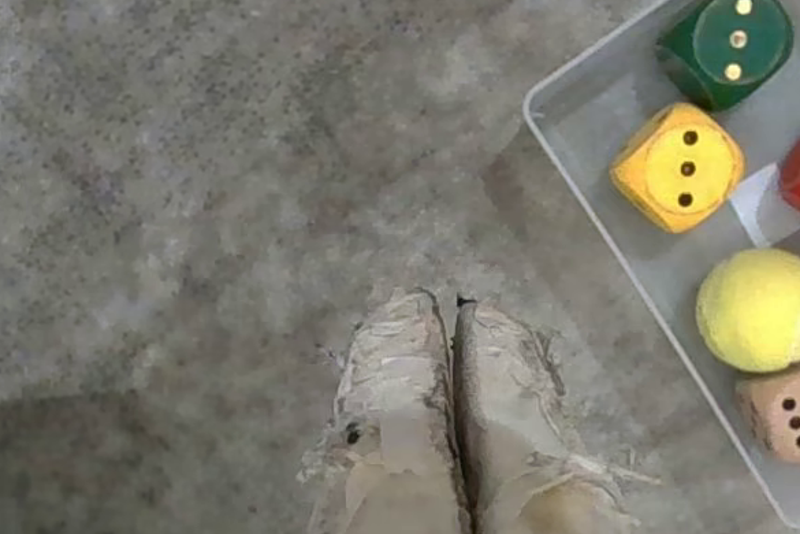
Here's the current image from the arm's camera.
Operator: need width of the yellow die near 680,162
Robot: Probably around 5.5 cm.
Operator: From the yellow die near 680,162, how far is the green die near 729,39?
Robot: About 6.0 cm.
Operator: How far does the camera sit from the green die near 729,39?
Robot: Close to 41.5 cm.
